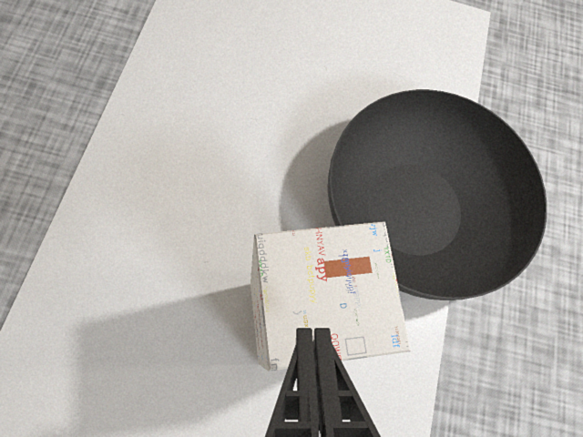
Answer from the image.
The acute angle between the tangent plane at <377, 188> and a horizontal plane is 0 degrees.
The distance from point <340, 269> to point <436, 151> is 202 mm.
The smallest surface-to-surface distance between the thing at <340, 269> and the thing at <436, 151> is 11 mm.
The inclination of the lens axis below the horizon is 72 degrees.
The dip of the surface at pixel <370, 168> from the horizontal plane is 26 degrees.
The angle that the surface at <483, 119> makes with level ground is 83 degrees.
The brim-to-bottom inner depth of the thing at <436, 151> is 45 mm.
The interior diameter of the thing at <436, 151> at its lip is 146 mm.
